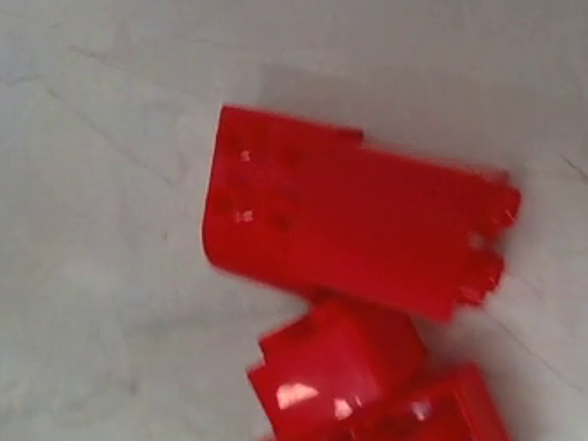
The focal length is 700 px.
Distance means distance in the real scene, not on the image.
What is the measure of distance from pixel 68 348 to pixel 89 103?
80 millimetres

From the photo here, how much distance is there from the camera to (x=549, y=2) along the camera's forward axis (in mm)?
156

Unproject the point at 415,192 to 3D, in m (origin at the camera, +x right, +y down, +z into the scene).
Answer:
(0.025, -0.006, 0.142)

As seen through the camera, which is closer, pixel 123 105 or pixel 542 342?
pixel 542 342

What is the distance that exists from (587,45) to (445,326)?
0.246 feet

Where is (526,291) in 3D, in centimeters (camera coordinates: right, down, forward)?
(5.6, 1.7, 16.4)

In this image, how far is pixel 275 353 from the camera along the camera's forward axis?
0.534ft

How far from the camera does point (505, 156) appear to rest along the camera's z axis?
0.537 feet

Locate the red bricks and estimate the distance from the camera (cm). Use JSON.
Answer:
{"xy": [360, 216], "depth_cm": 14.8}

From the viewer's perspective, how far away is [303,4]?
0.183 meters

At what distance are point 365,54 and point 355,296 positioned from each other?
0.064 meters

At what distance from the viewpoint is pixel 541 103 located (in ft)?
0.520

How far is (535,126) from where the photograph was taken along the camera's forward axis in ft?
0.523

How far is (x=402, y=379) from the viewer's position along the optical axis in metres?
0.158

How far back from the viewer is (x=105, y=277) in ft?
0.728

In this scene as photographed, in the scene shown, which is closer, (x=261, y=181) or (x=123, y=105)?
(x=261, y=181)

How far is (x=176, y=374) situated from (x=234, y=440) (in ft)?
0.087

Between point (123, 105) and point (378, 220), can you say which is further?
point (123, 105)
